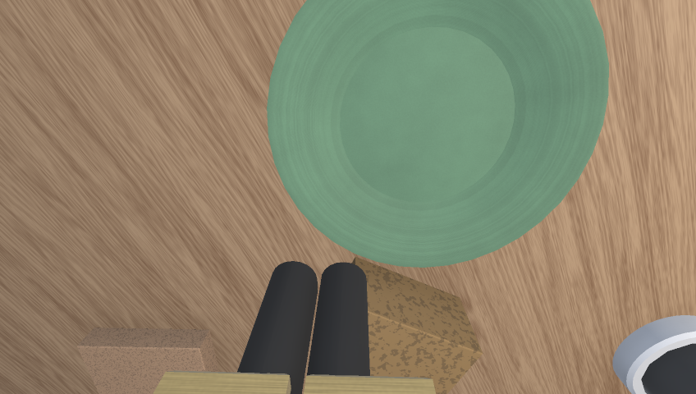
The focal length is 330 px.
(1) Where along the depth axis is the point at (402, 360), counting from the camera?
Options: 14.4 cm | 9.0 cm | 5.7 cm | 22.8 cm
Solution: 22.8 cm
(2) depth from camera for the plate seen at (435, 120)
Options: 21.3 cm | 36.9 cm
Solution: 21.3 cm
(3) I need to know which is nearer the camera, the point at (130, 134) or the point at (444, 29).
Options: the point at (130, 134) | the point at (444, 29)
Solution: the point at (444, 29)
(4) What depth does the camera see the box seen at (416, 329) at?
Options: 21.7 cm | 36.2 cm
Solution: 21.7 cm
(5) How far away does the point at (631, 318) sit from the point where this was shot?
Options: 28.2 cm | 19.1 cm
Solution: 28.2 cm
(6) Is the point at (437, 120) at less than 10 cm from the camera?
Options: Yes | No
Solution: No
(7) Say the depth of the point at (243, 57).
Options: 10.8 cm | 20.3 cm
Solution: 20.3 cm
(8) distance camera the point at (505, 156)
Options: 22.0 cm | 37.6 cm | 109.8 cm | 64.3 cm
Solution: 22.0 cm
